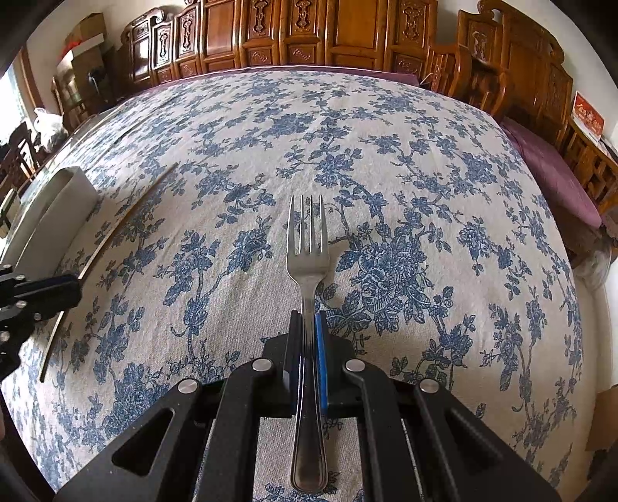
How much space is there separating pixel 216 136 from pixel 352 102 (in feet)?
0.644

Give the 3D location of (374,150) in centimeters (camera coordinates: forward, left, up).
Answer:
(21.5, -6.7, 11.1)

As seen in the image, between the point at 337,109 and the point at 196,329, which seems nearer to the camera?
the point at 196,329

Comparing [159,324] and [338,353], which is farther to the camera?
[159,324]

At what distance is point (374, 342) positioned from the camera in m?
0.123

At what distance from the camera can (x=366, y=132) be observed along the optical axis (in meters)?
0.236

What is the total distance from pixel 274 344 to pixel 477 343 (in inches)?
4.87

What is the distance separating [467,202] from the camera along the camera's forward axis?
0.178 metres

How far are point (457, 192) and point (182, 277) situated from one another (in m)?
0.242

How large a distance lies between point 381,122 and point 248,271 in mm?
243

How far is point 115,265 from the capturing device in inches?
6.06

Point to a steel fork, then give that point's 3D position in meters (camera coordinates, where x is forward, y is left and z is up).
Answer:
[308,265], at (0.147, 0.000, -0.003)

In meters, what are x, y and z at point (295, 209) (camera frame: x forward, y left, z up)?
(0.173, 0.009, 0.038)

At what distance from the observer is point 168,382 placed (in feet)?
0.361

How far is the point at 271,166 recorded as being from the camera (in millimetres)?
203

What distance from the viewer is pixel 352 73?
702 mm

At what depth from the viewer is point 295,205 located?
176 mm

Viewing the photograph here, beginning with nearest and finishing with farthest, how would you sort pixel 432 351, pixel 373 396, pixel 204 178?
pixel 373 396 < pixel 432 351 < pixel 204 178
